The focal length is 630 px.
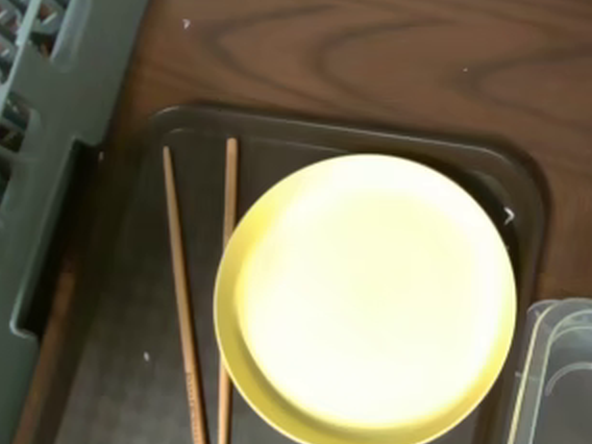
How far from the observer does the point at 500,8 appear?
1.426 feet

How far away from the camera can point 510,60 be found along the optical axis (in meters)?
0.422

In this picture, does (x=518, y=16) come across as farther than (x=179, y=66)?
No

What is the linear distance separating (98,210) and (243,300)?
141 millimetres

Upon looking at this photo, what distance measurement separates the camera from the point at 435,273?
0.393 meters

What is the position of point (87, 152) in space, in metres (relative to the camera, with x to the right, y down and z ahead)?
(-0.161, -0.053, 0.479)

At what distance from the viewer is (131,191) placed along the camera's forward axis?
470 mm

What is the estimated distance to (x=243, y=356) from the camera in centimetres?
40.7

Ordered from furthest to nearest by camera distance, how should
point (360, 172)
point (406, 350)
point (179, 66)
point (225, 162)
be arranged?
point (179, 66), point (225, 162), point (360, 172), point (406, 350)

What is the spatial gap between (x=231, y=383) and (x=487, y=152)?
224 mm

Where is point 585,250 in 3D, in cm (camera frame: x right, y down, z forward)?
(17.3, 1.8, 37.7)

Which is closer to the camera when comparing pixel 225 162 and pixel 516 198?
pixel 516 198

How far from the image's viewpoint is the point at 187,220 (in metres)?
0.451

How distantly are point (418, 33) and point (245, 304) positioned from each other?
22.4 centimetres

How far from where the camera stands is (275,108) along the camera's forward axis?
0.458 meters

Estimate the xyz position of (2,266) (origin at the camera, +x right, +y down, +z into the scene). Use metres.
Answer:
(-0.200, 0.030, 0.419)

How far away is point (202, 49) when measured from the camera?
1.606 ft

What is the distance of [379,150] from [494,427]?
0.189 metres

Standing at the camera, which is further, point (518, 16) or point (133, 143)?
point (133, 143)

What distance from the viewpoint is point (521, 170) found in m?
0.397

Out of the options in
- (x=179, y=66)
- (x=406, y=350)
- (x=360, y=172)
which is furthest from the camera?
(x=179, y=66)

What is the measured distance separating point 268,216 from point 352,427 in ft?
0.484

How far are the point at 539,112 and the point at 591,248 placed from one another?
94 millimetres
